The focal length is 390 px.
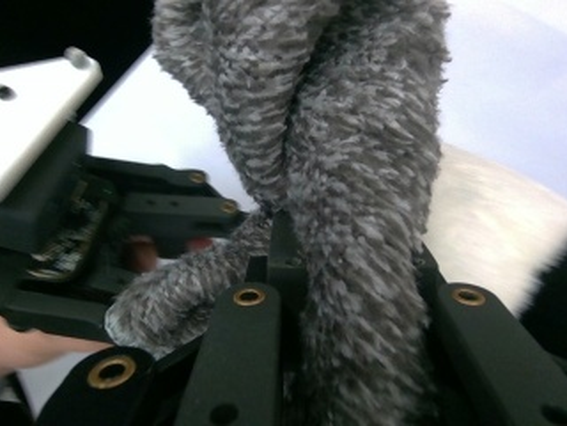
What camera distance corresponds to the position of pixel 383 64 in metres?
0.076

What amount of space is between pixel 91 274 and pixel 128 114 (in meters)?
0.278

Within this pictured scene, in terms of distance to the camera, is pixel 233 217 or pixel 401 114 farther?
pixel 233 217

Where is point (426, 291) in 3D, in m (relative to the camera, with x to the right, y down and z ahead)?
(0.029, 0.016, 0.078)

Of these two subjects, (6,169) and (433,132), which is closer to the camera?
(433,132)

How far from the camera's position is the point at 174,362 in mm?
68

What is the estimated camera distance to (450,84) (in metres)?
0.260

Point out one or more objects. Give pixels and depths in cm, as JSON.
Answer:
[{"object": "grey fuzzy sock", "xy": [355, 160], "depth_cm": 7.5}]

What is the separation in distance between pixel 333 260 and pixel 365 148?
23 mm

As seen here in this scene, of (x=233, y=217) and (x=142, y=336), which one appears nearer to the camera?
(x=142, y=336)

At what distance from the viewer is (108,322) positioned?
11.3 centimetres

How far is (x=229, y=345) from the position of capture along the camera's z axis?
6.1 centimetres

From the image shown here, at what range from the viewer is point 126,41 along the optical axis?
0.428m

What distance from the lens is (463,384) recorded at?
0.058m

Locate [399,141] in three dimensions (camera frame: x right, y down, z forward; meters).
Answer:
(0.023, -0.014, 0.075)

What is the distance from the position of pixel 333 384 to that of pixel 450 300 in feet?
0.087

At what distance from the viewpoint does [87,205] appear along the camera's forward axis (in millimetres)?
154
